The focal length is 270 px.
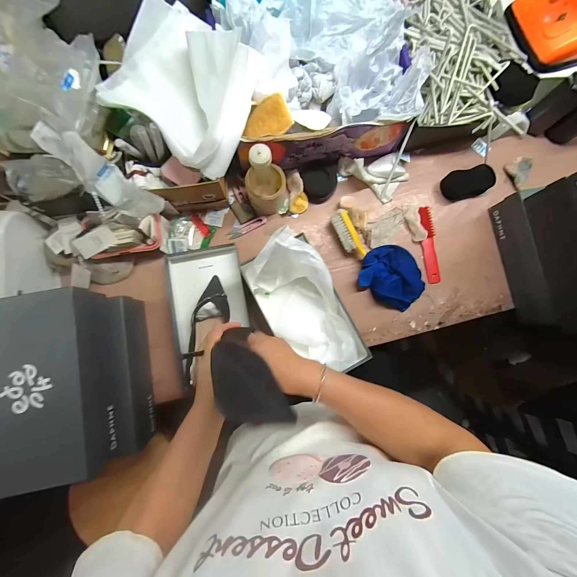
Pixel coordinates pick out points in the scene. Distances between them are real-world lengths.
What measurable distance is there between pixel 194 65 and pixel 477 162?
675mm

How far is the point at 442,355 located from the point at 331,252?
2.840 ft

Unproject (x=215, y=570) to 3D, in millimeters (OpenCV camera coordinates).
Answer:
(-56, 216, 204)

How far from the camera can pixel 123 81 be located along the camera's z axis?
535 millimetres

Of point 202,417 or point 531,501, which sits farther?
point 202,417

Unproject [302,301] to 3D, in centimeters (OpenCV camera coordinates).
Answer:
(3.1, 2.8, 59.4)

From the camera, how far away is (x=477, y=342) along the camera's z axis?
3.315ft

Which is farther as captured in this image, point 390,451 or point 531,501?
point 390,451

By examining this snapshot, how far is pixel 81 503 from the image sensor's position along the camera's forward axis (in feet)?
2.062

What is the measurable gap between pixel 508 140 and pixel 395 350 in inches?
37.40

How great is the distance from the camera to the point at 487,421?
44.00 inches

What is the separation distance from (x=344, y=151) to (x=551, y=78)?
1.649 ft

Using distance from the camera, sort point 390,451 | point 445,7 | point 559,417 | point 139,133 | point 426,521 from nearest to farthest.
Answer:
point 426,521, point 390,451, point 139,133, point 445,7, point 559,417

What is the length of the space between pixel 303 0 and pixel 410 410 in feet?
2.404

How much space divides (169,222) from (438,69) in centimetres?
68.1

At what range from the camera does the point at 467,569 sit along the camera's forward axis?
0.175 meters

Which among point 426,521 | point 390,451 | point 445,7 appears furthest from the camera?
point 445,7

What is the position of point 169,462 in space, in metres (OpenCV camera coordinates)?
(-0.152, 0.223, 0.342)

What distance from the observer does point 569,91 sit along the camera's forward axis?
22.66 inches

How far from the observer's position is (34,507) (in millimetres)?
1312

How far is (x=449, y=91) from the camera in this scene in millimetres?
570

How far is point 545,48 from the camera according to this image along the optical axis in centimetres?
57.0

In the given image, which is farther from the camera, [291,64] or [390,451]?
[291,64]
